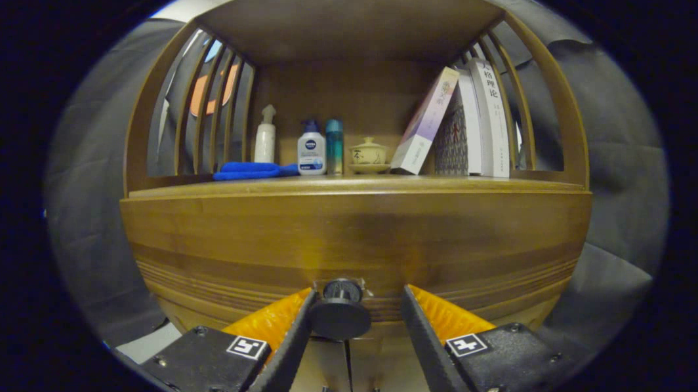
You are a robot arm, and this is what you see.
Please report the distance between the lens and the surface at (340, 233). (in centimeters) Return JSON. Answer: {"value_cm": 13.2}
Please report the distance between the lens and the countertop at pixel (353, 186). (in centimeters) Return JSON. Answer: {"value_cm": 13.2}
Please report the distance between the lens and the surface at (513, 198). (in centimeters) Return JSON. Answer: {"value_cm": 12.0}
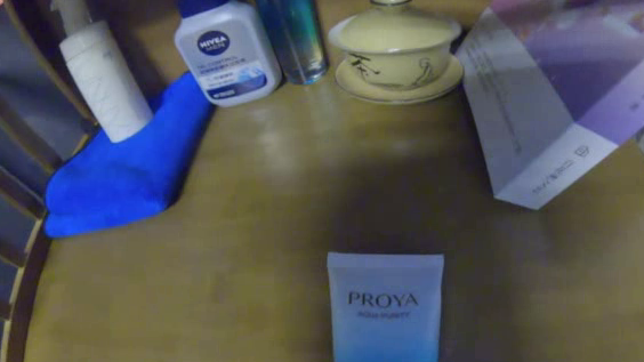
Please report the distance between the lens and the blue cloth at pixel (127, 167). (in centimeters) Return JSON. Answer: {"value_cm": 24.2}
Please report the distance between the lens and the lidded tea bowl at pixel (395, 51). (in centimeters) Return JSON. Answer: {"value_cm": 20.5}
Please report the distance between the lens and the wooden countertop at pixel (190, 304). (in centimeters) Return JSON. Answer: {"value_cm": 17.5}
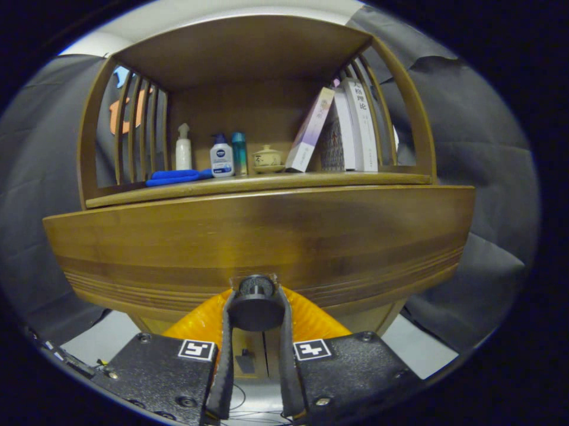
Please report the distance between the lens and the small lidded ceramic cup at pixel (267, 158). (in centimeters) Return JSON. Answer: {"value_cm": 43.1}
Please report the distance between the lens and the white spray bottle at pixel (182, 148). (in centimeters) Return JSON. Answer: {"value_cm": 42.4}
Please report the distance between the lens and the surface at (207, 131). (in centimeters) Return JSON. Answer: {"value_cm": 46.0}
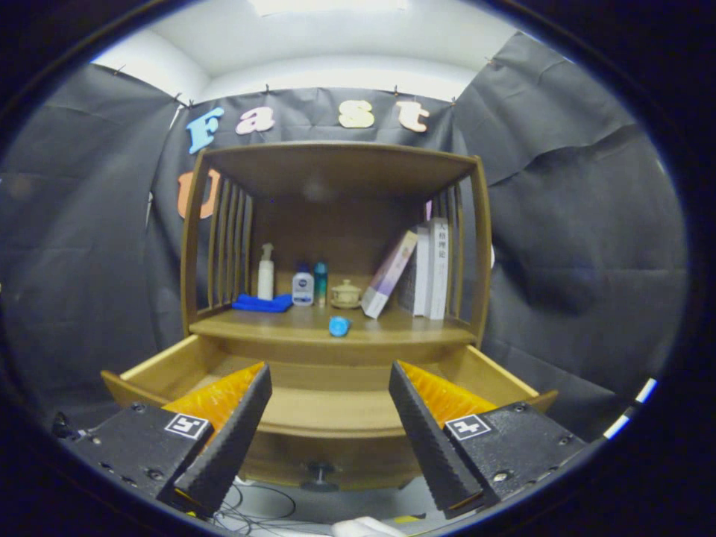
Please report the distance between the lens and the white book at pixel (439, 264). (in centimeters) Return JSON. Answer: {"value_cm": 51.5}
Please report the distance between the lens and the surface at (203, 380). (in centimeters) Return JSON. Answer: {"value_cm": 31.8}
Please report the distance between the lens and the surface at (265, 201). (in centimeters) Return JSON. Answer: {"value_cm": 67.7}
